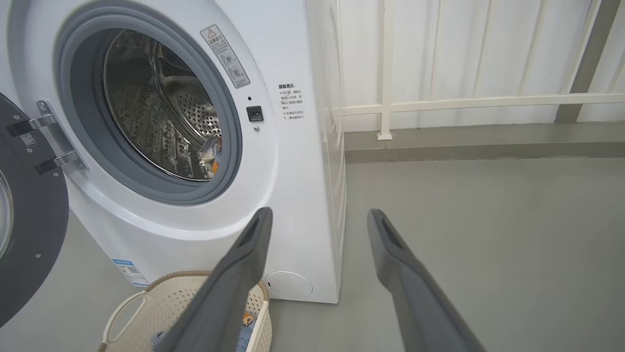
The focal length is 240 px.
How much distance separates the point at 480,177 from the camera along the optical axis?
909mm

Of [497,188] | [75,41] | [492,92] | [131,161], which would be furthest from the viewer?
[492,92]

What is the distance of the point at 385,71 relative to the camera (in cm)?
95.8

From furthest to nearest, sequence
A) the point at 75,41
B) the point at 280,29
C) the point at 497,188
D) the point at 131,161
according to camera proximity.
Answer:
1. the point at 497,188
2. the point at 131,161
3. the point at 75,41
4. the point at 280,29

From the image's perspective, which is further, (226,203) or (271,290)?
(271,290)

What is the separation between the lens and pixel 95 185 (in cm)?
48.2

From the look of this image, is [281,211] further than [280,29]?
Yes

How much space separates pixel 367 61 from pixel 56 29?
3.083 ft

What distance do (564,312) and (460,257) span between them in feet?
0.70

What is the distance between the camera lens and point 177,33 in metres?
0.30

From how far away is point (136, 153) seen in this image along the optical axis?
0.50 meters

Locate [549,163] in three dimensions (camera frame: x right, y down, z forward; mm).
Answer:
(955, -52, 933)

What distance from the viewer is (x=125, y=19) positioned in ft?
0.99

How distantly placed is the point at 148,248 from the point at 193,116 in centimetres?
35.1

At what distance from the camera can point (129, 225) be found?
50.5cm

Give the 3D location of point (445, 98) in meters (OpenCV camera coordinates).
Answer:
(0.582, -0.338, 1.039)

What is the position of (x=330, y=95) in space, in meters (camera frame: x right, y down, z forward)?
(0.032, -0.138, 0.412)

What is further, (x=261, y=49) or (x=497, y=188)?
(x=497, y=188)

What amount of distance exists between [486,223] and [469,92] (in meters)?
0.60

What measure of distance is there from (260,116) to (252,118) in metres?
0.01

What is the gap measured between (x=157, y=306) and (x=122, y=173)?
28.9 cm

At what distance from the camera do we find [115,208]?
0.50m

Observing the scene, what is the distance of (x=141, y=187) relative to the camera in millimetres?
472
